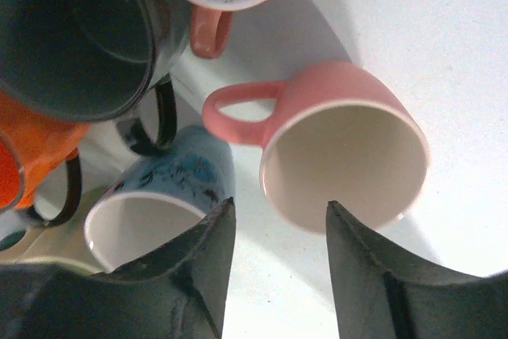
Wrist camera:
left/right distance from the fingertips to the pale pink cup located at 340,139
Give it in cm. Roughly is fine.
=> right: 4 cm
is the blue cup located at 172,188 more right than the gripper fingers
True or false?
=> false
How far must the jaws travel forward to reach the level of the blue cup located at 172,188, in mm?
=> approx. 19 mm
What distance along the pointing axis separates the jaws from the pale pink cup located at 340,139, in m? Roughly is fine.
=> approx. 0.09 m
